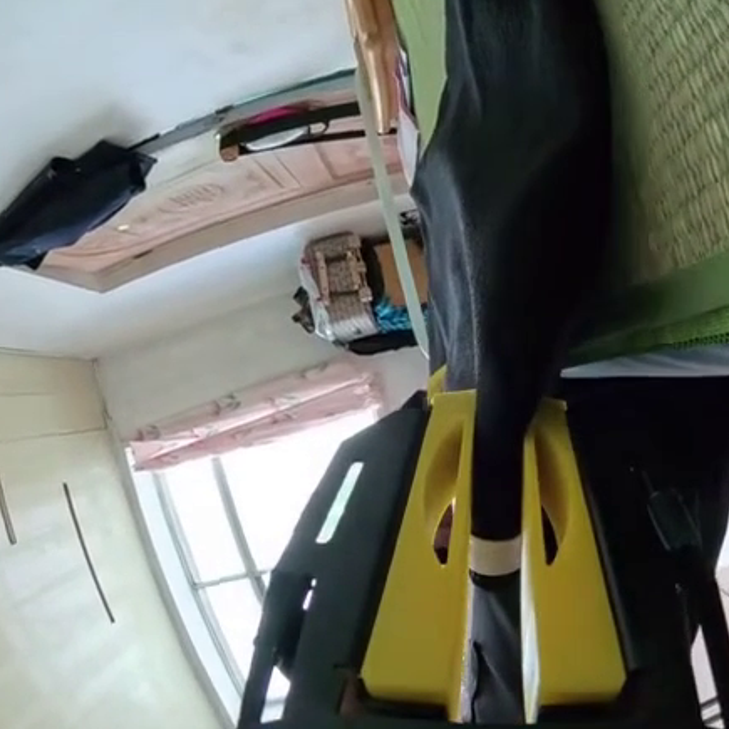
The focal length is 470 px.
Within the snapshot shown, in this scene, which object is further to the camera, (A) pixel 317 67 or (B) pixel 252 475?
(B) pixel 252 475

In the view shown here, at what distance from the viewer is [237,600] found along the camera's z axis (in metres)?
4.186

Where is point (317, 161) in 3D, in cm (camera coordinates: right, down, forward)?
(-25.1, -93.8, 214.2)

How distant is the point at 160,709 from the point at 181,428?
245.6 centimetres

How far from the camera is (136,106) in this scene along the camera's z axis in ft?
4.478

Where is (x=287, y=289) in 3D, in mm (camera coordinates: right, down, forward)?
(-613, -585, 3729)

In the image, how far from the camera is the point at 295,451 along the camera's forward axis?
12.928ft

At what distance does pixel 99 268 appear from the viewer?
2712mm

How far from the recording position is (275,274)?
3.368 m

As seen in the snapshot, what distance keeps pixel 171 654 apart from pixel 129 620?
0.622 metres

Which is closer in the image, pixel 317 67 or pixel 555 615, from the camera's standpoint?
pixel 555 615

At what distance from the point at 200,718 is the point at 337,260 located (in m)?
4.308

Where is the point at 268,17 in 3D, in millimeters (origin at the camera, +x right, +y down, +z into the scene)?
(-321, -952, 1139)

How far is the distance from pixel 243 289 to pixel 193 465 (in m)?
1.675

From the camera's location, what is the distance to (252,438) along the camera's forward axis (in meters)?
3.799

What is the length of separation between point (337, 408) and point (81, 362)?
7.856 ft

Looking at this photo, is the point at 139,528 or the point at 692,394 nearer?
the point at 692,394

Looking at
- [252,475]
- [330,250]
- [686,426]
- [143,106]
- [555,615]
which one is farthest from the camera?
[252,475]

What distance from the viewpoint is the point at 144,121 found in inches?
57.51

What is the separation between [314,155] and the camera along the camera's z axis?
6.736 feet

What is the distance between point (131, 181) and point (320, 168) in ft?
3.152

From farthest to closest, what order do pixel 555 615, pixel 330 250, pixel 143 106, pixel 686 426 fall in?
pixel 330 250 → pixel 143 106 → pixel 686 426 → pixel 555 615

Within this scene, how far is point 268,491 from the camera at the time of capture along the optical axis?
4017mm
